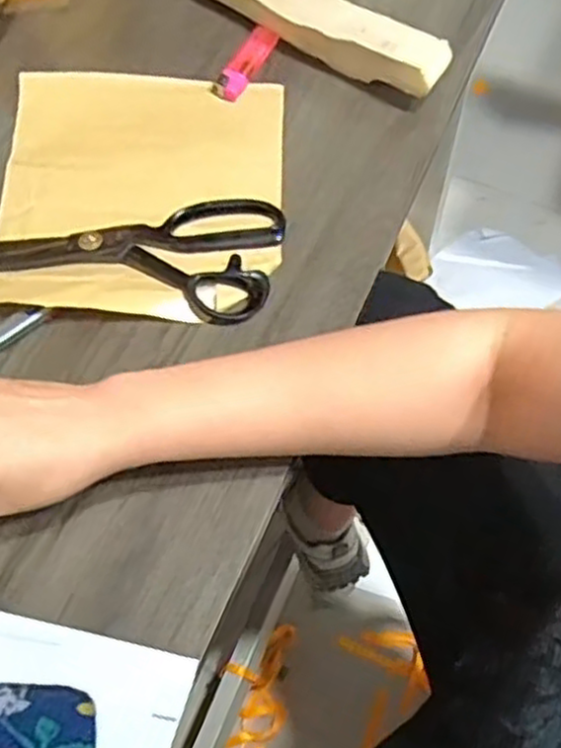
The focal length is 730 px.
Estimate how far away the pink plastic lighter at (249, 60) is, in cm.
58.6
